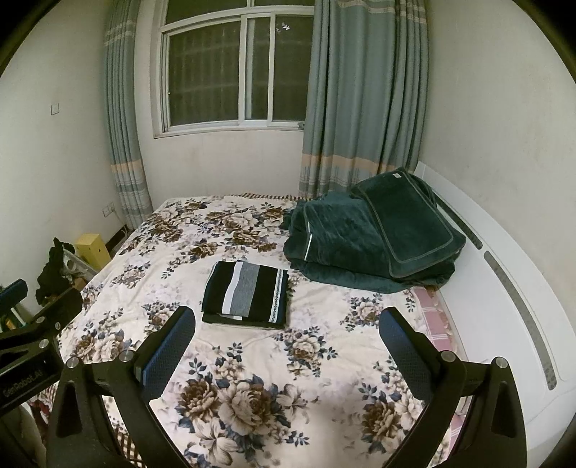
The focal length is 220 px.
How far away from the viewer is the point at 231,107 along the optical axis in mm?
1557

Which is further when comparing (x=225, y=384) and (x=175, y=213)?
(x=175, y=213)

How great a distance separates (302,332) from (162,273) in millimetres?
692

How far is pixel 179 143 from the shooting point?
5.273 ft

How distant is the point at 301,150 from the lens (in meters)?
1.57

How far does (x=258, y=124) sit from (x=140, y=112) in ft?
3.77

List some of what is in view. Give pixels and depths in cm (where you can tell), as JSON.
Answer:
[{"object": "green quilt", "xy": [367, 238], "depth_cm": 92.0}, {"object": "white headboard", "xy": [504, 288]}, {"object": "single striped garment", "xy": [247, 293], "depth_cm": 78.3}]

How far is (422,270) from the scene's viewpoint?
0.86 metres

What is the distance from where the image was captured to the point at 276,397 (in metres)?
0.59

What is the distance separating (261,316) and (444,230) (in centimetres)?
87.8

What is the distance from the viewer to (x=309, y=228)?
98.5 centimetres

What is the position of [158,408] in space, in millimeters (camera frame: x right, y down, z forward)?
(-393, 507, 474)

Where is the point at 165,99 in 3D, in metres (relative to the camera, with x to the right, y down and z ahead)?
(-1.090, -1.380, 1.483)

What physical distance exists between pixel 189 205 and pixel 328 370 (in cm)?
138.2

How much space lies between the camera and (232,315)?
28.50 inches

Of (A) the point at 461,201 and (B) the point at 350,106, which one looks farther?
(B) the point at 350,106

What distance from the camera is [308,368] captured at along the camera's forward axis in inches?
26.48

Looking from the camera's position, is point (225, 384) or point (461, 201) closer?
point (225, 384)
